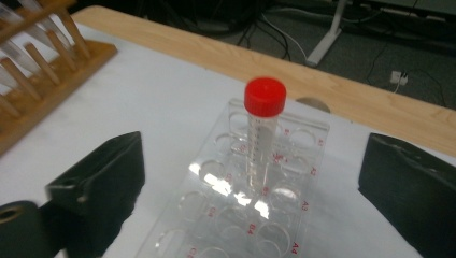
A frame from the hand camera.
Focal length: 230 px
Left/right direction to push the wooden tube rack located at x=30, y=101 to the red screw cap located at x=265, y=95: right.
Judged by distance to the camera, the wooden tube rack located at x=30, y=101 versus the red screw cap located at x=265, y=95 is farther.
